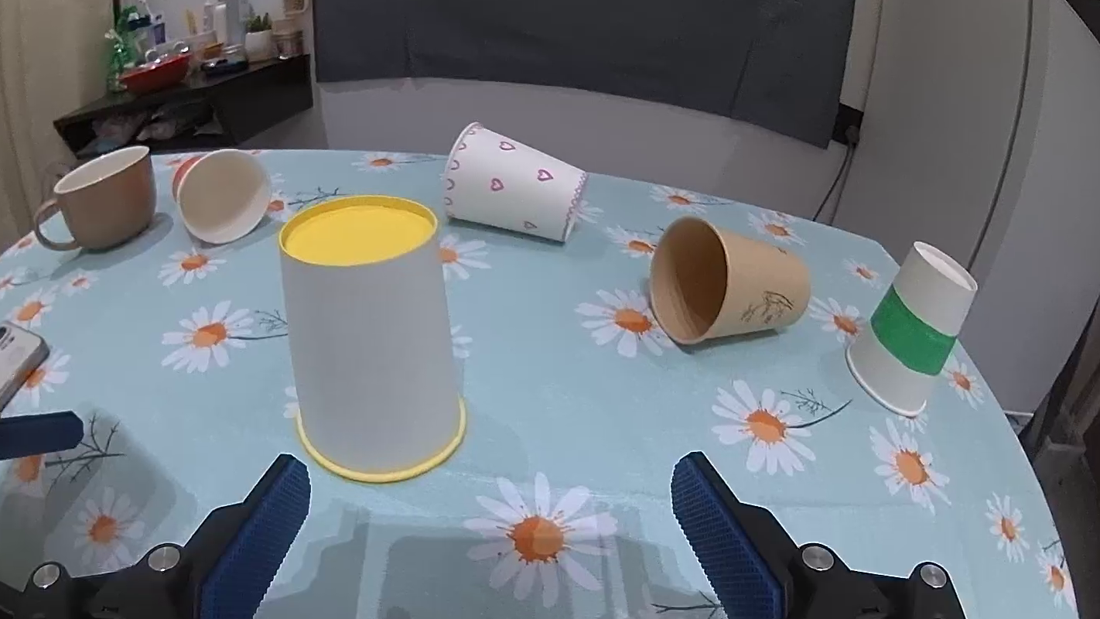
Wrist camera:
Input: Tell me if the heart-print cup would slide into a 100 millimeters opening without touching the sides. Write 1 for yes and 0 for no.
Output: 1
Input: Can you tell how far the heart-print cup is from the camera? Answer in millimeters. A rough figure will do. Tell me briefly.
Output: From the viewpoint of this photo, the heart-print cup is 310 millimeters away.
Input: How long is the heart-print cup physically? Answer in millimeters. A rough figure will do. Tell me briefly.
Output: The length of the heart-print cup is about 93 millimeters.
